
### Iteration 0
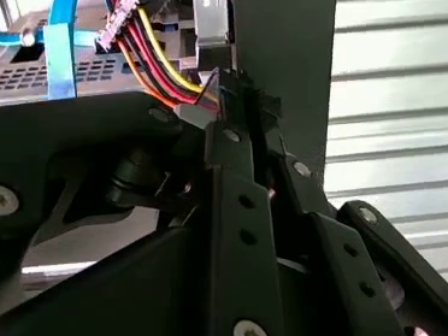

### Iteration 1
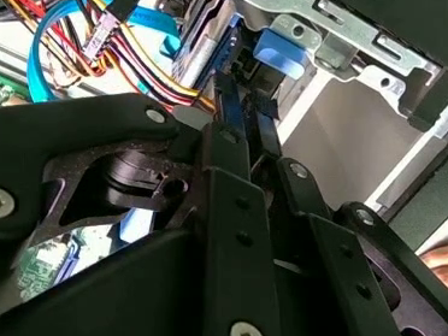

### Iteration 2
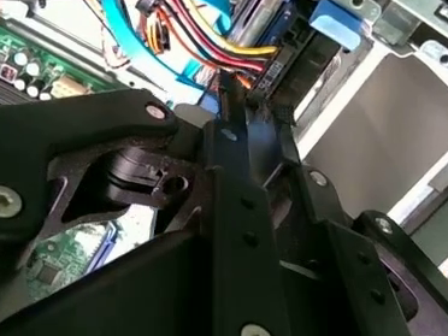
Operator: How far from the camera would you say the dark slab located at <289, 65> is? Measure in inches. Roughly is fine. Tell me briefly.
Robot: 6 in from the camera.
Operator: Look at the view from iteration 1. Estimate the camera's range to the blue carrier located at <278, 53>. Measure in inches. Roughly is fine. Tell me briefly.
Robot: 6 in.
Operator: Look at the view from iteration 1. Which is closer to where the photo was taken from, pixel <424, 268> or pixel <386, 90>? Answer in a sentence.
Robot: The nearer one is pixel <424, 268>.
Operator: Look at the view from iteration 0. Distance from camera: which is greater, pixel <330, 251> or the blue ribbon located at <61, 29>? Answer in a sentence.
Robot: The blue ribbon located at <61, 29> is further.
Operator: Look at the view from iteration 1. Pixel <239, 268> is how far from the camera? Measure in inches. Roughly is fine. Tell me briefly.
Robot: Close to 3 in.
